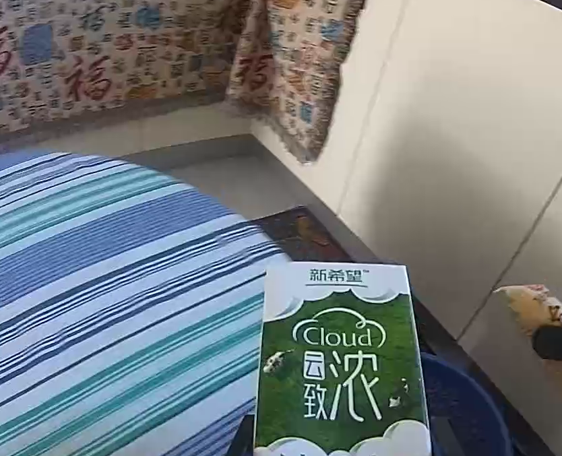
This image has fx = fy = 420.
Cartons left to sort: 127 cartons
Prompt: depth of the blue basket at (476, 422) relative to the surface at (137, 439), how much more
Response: 275 millimetres

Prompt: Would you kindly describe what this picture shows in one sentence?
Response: A green and white carton with Chinese writing and the word "Cloud" is in front of a striped cloth surface, with patterned fabric and cream panels behind it.

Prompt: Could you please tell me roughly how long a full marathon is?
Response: A full marathon is about 42.2 kilometres long.

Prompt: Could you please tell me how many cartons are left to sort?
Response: 127 cartons

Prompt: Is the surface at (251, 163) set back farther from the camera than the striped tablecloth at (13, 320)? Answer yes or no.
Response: Yes

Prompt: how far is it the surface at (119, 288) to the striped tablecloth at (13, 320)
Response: 83 millimetres

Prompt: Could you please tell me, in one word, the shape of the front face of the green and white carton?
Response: Rectangular

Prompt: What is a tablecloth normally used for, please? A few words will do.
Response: Covering and protecting a table

